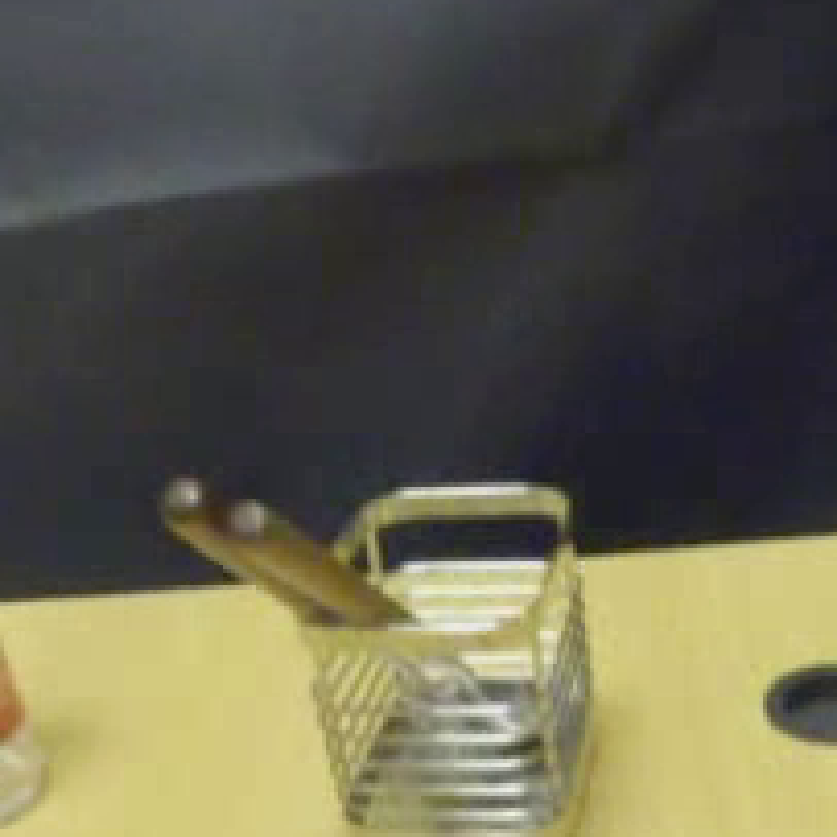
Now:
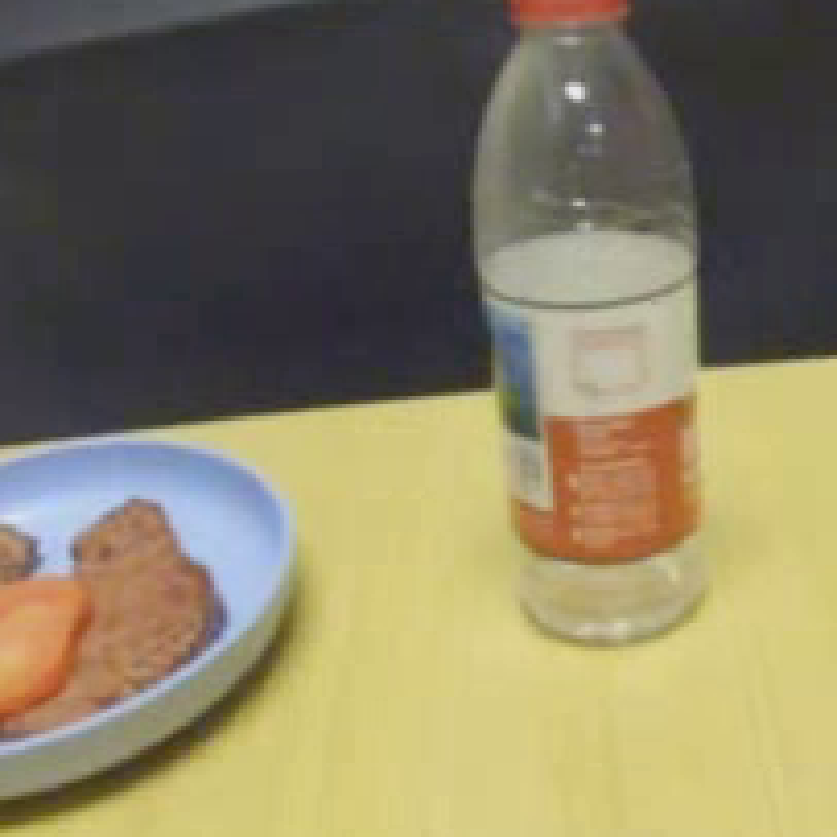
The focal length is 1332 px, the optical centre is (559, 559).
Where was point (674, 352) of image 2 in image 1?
out of view
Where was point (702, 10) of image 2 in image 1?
[254, 237]
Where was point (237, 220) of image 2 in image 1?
out of view
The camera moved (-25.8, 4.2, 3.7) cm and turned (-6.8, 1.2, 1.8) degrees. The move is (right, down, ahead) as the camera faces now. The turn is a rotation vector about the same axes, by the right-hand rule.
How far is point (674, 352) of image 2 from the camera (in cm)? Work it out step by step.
Same point in image 1: out of view, so can't triangulate
Estimated depth ≈ 37.7 cm
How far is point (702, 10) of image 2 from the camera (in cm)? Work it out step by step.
Same point in image 1: (254, 237)
Lens distortion: too large to triangulate
Estimated depth ≈ 61.9 cm
